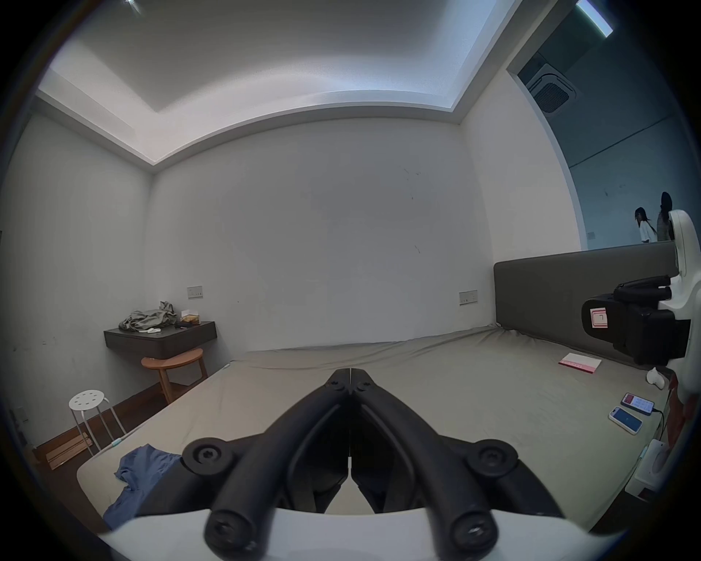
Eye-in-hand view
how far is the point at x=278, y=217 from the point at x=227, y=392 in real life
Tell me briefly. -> It's about 1.19 m.
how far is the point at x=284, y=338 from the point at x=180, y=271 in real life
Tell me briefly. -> It's about 1.12 m.
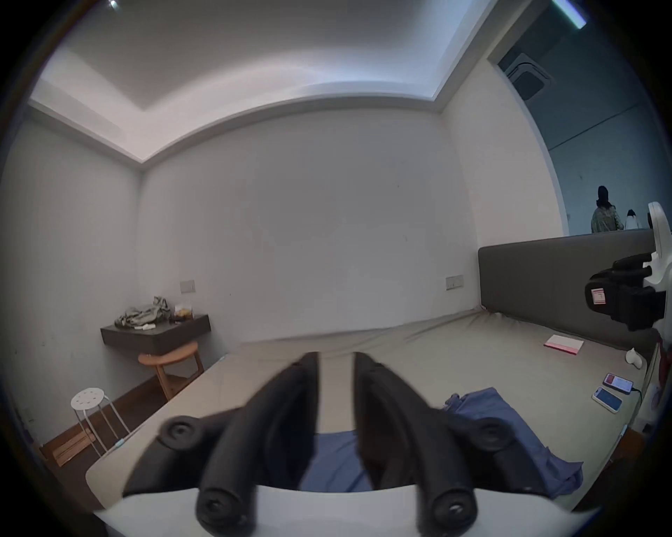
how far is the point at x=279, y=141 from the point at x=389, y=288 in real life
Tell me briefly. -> It's about 1.46 m.
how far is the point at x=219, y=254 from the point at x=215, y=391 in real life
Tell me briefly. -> It's about 1.04 m.
